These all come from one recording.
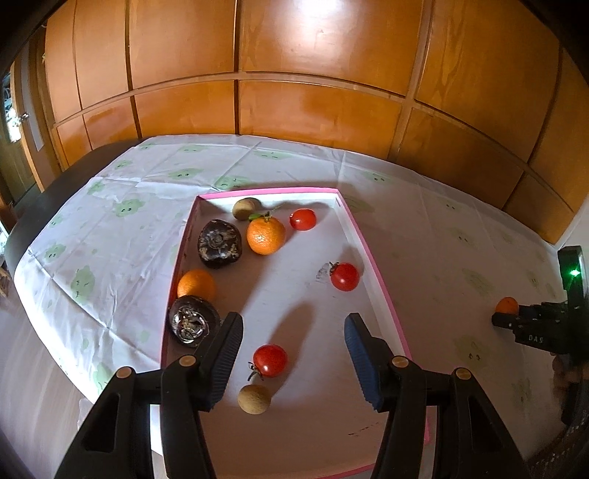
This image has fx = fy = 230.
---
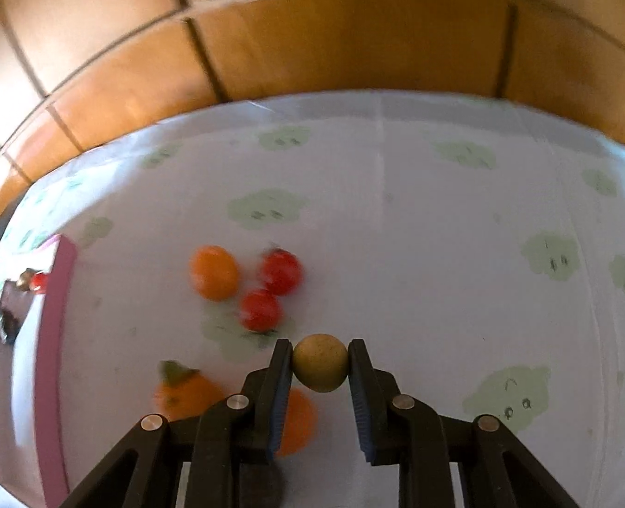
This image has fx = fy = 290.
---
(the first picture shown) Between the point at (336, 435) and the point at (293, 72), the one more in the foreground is the point at (336, 435).
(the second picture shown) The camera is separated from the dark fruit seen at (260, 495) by 104 millimeters.
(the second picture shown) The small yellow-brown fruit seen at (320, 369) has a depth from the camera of 105 millimeters.
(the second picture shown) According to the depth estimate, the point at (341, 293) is 183 millimeters from the camera.
